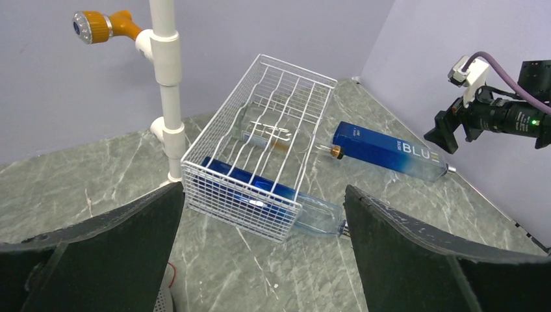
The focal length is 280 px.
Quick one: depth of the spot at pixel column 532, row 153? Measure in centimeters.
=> The depth is 64.3 cm.
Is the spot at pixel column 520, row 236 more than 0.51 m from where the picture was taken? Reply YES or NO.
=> YES
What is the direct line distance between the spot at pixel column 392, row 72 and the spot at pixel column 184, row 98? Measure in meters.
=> Estimated: 0.639 m.
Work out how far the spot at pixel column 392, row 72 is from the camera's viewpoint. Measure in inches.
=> Depth: 34.8 in.
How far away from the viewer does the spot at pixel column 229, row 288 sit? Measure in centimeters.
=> 46.8 cm.
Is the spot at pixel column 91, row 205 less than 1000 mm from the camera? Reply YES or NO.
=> YES
